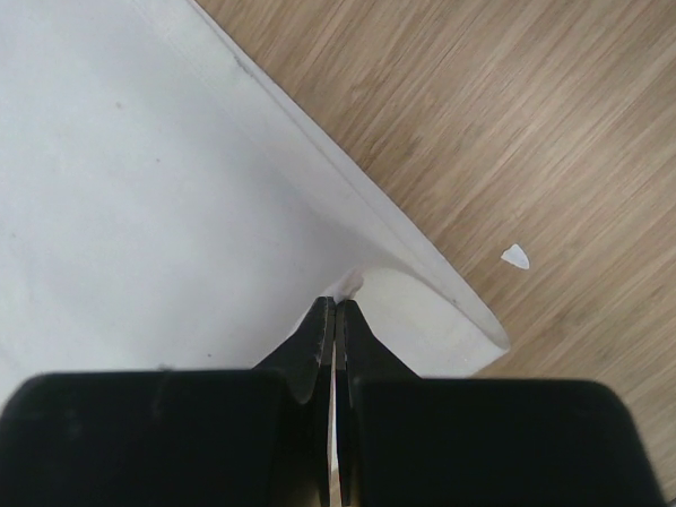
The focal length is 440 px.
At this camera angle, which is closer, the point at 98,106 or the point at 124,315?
the point at 98,106

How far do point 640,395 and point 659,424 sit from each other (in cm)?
2.0

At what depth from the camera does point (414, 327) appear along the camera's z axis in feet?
0.727

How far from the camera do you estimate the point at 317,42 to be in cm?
19.4

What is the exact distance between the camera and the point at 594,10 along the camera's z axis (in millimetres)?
174

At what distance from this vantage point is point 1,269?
254 millimetres

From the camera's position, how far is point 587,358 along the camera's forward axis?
212mm

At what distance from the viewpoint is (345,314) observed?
0.128 metres

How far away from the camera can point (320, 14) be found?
7.51 inches

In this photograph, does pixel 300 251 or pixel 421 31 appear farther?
pixel 300 251

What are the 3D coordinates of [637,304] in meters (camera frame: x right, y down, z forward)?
(0.139, 0.024, 0.201)

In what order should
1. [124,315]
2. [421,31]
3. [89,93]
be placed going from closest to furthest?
[421,31] → [89,93] → [124,315]

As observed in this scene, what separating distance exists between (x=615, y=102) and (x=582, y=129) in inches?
0.62

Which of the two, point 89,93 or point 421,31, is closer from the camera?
point 421,31

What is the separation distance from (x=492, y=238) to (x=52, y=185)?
0.226m

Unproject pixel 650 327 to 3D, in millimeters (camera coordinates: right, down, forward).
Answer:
(147, 35, 203)

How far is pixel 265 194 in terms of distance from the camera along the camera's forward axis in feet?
0.709

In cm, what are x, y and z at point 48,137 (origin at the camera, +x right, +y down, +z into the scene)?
(-14.8, -5.9, 22.7)

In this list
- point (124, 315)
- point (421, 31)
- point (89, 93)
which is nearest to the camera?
point (421, 31)

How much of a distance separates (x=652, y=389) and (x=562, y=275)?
7.5 centimetres

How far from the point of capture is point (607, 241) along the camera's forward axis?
7.72 inches

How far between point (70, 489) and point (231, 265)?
0.667 feet

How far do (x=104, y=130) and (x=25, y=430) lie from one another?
22.2 centimetres
